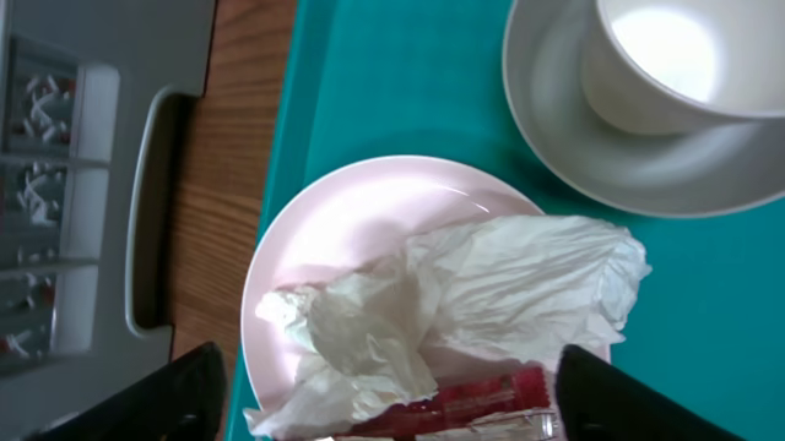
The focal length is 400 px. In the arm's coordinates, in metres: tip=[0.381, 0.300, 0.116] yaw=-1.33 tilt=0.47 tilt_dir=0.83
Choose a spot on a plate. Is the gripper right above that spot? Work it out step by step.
Plate: at (388, 197)
Spot straight below the gripper: (444, 285)
Offset right in the picture: about -0.031 m
Offset up in the picture: about 0.041 m
Picture right, in the arm's axes = (cos(yaw), sin(yaw)) = (cos(-1.33), sin(-1.33)) = (0.238, -0.971)
Picture up, in the arm's axes = (-sin(yaw), cos(yaw)) = (0.971, 0.238)
Move = offset right * picture right + offset up * picture up = -0.031 * (0.238, -0.971) + 0.041 * (0.971, 0.238) = (0.032, 0.040) m
Goal = tip + move = (0.381, 0.300) + (0.032, 0.040) = (0.413, 0.340) m
Distance to move = sqrt(0.032^2 + 0.040^2) = 0.051 m
Lined up (within 0.02 m)? 0.051 >= 0.02, so no
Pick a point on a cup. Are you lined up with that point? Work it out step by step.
Cup: at (682, 63)
Spot straight below the gripper: (444, 285)
Offset right in the picture: about 0.103 m
Offset up in the picture: about 0.101 m
Picture right, in the arm's axes = (cos(yaw), sin(yaw)) = (cos(-1.33), sin(-1.33)) = (0.238, -0.971)
Picture up, in the arm's axes = (-sin(yaw), cos(yaw)) = (0.971, 0.238)
Move = offset right * picture right + offset up * picture up = 0.103 * (0.238, -0.971) + 0.101 * (0.971, 0.238) = (0.123, -0.076) m
Goal = tip + move = (0.381, 0.300) + (0.123, -0.076) = (0.504, 0.224) m
Distance to move = sqrt(0.123^2 + (-0.076)^2) = 0.145 m
Lined up (within 0.02 m)? 0.145 >= 0.02, so no
